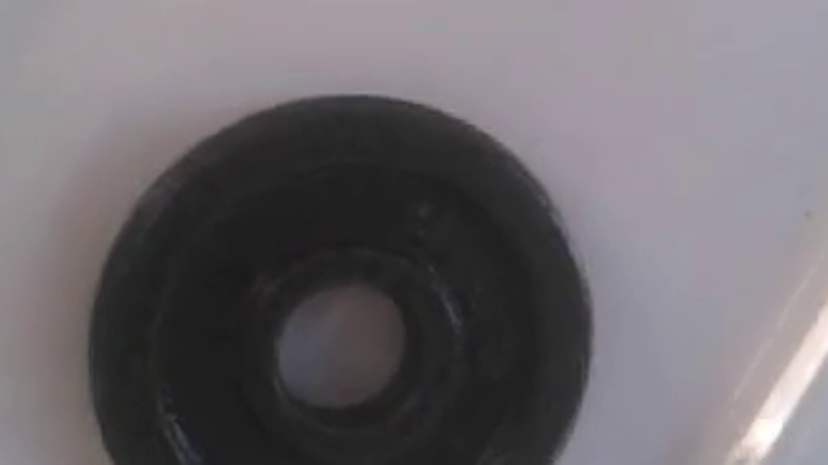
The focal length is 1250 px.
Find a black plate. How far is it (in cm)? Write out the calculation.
Pixel: (199, 367)
Opposite edges: (110, 458), (562, 232)
Apparent size = sqrt((562 - 110)^2 + (458 - 232)^2) = 505 px
True size: about 9.5 cm
Depth = focal length * true size / apparent size = 1250 * 9.5 / 505 = 23.5 cm
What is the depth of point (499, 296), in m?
0.236
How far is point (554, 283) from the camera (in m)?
0.237
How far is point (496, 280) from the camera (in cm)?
23.6
